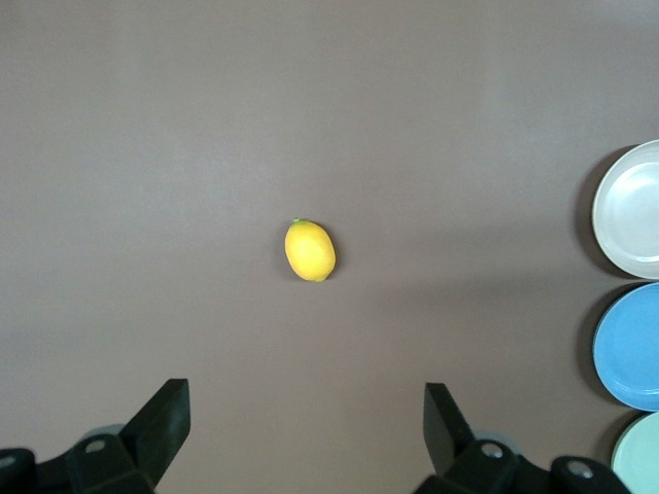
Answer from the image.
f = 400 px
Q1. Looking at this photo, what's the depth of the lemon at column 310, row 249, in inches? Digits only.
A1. 20.8

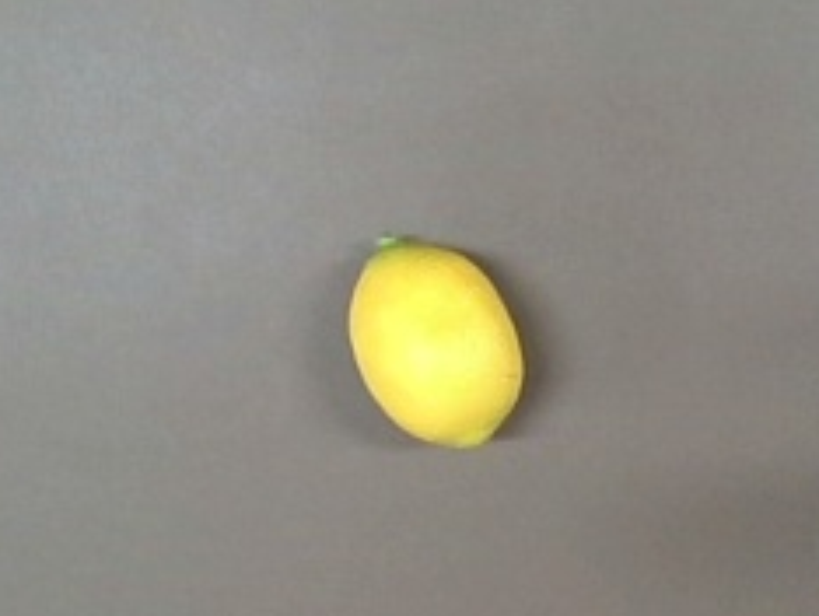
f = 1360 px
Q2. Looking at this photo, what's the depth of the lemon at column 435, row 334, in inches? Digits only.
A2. 20.8

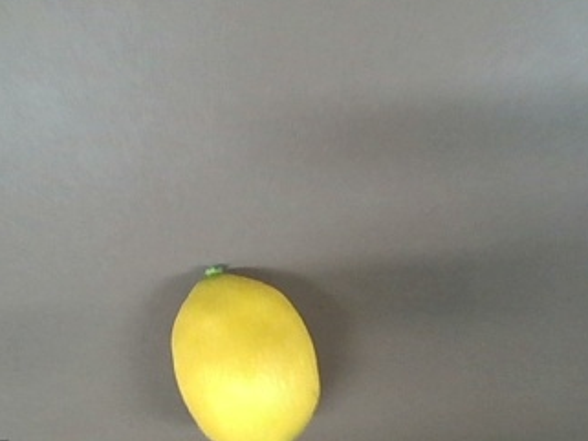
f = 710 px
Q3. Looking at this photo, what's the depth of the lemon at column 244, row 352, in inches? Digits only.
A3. 11.3

